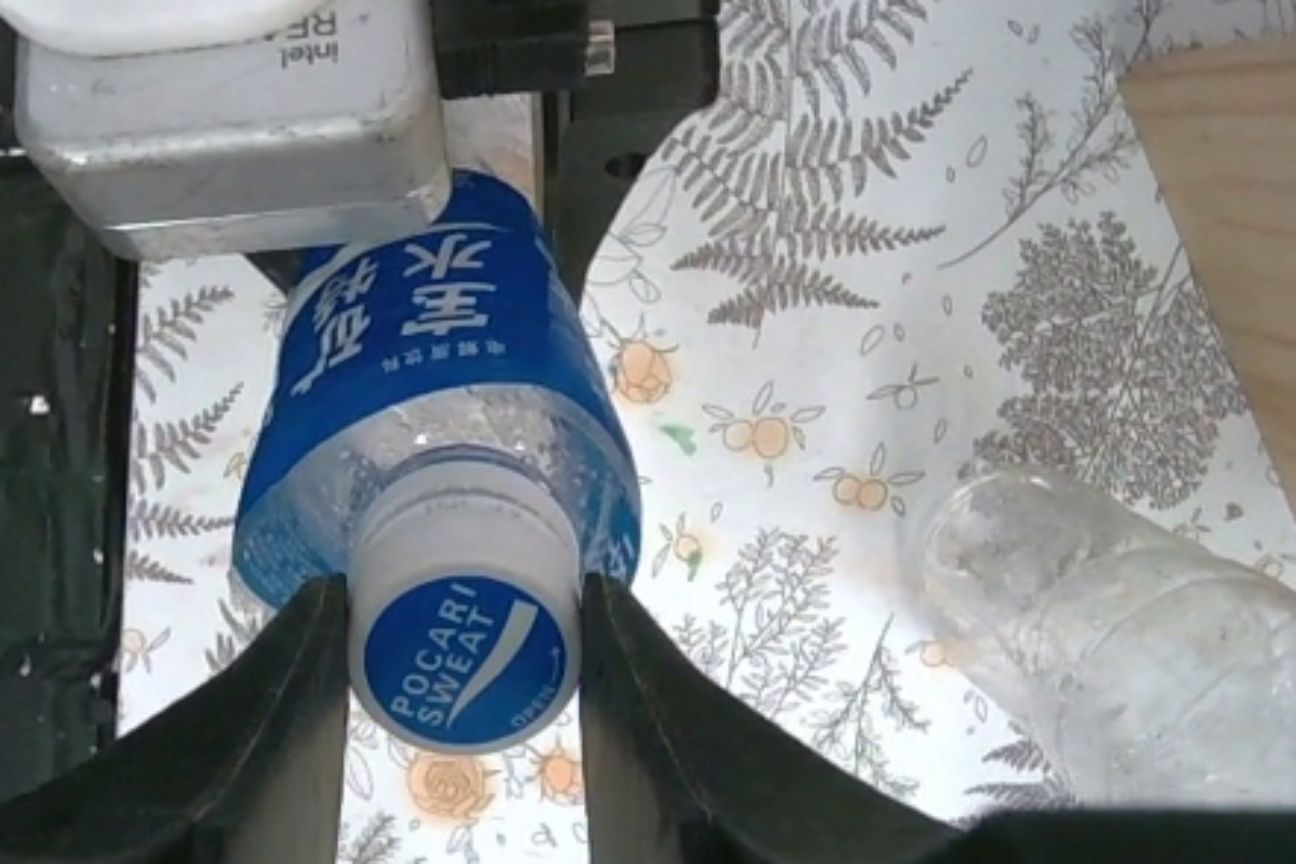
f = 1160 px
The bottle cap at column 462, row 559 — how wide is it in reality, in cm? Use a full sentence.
A grasp on the bottle cap at column 462, row 559 requires a jaw opening of about 2.7 centimeters.
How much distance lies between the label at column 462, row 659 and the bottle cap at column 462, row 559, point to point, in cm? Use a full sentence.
A straight line from the label at column 462, row 659 to the bottle cap at column 462, row 559 would be 1.3 centimeters long.
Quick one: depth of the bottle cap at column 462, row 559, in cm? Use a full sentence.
In this image, the depth of the bottle cap at column 462, row 559 is roughly 13.1 centimeters.
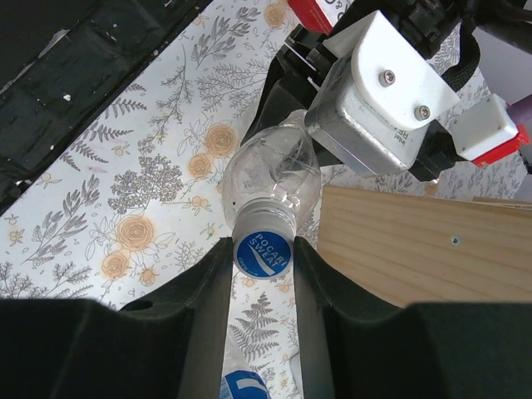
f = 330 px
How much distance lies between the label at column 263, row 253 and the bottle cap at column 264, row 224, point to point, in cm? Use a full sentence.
A straight line from the label at column 263, row 253 to the bottle cap at column 264, row 224 would be 1.3 centimeters long.
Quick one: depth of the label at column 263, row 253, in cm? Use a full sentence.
In this image, the depth of the label at column 263, row 253 is roughly 14.6 centimeters.
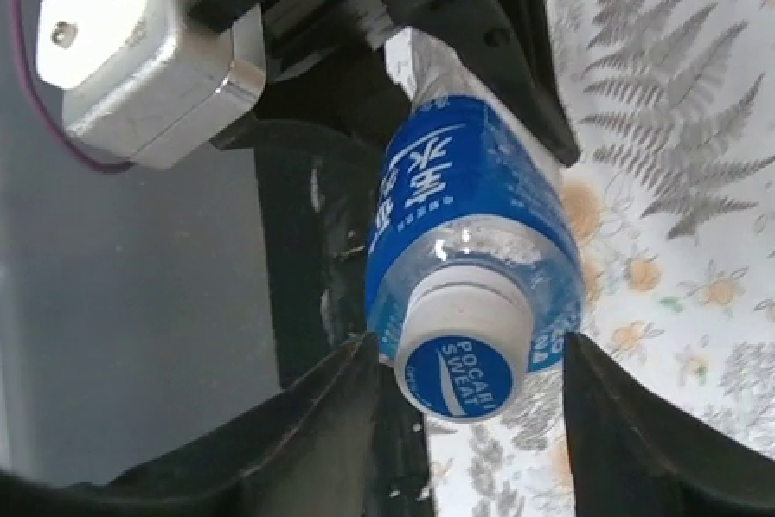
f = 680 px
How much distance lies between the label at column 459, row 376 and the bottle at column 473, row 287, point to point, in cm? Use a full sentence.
A straight line from the label at column 459, row 376 to the bottle at column 473, row 287 would be 2.0 centimeters long.
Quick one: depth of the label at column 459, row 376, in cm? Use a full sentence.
In this image, the depth of the label at column 459, row 376 is roughly 15.0 centimeters.
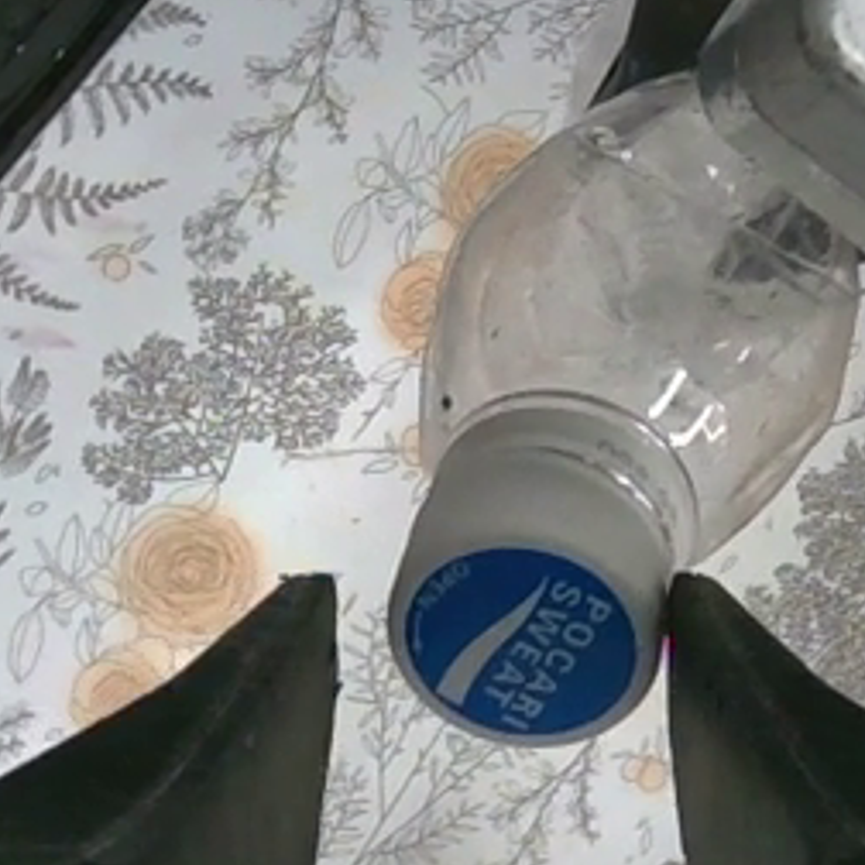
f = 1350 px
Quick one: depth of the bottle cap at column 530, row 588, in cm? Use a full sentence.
In this image, the depth of the bottle cap at column 530, row 588 is roughly 13.8 centimeters.
